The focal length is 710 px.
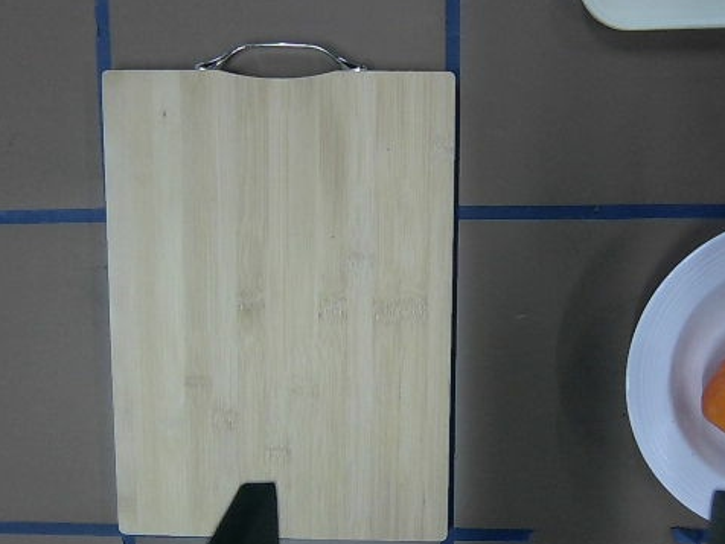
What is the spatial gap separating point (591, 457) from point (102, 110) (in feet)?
1.397

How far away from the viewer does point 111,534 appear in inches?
21.63

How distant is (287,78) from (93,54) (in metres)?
0.136

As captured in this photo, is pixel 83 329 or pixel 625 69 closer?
pixel 625 69

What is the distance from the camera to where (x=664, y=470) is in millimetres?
468

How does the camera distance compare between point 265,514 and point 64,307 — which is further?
point 64,307

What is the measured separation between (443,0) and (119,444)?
1.284 ft

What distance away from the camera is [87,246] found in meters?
0.524

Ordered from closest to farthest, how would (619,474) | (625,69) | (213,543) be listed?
(213,543), (625,69), (619,474)

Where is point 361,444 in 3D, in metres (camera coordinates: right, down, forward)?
(0.000, 0.125, 0.512)

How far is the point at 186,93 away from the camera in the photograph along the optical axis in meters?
0.496

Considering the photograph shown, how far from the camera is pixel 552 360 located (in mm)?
499

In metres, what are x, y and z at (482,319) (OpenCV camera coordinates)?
(0.086, 0.034, 0.502)

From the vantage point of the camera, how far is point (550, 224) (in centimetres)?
48.8

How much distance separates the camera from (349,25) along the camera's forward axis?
0.486 metres

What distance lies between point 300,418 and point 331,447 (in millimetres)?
31

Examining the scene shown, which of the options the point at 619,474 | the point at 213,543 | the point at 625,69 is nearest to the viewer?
the point at 213,543

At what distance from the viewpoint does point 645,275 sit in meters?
0.486

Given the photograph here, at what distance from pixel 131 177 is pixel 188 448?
0.199 meters

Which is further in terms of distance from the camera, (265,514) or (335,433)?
(335,433)

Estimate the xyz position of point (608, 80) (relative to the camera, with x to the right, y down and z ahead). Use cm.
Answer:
(16.8, -13.1, 47.2)

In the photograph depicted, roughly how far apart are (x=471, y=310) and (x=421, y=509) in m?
0.151

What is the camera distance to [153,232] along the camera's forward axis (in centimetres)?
51.0
